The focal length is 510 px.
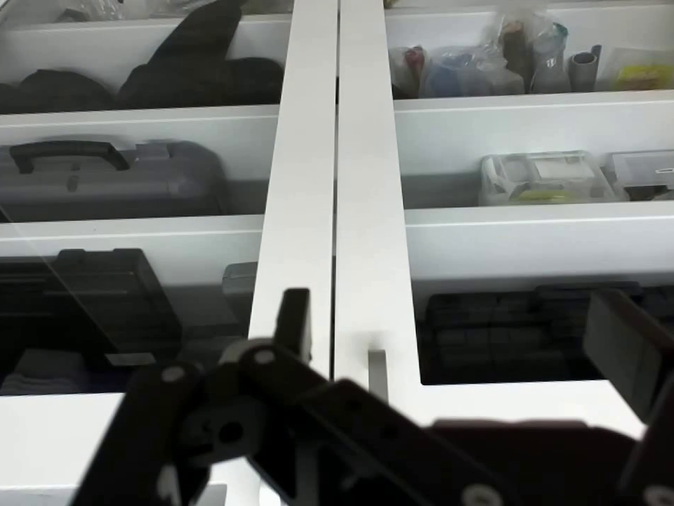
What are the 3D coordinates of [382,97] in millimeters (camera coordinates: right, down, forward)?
(53, -181, 599)

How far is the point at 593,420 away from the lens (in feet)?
1.12

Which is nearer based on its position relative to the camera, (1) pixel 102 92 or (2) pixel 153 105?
(2) pixel 153 105

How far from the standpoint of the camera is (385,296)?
0.42m

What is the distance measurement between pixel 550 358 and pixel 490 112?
33.0cm

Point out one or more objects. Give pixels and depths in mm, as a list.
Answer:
- handle (378, 374): 356 mm

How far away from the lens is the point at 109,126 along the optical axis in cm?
69.4

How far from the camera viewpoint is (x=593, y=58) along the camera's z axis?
0.88 m

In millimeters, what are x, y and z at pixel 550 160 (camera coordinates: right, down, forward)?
(306, -132, 726)

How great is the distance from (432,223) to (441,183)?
258mm

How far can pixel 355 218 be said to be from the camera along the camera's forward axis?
0.48 meters

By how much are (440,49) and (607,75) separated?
0.31 m

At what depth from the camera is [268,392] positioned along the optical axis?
10.4cm

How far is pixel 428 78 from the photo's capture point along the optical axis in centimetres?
88.4

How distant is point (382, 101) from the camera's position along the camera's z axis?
59.5 centimetres

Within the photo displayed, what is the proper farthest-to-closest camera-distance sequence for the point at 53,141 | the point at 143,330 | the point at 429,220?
the point at 53,141 > the point at 143,330 > the point at 429,220

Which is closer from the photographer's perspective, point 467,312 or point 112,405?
point 112,405

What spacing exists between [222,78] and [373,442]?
0.85 meters
